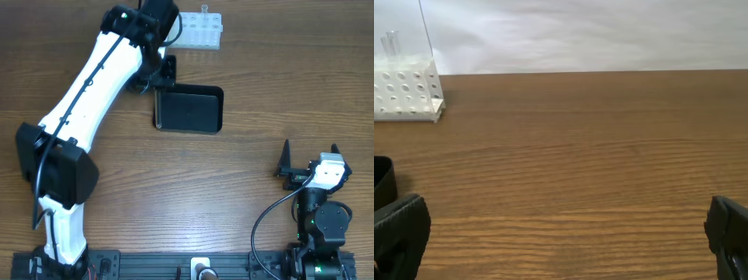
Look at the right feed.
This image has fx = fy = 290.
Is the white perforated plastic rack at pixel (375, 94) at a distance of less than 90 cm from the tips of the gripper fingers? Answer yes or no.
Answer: Yes
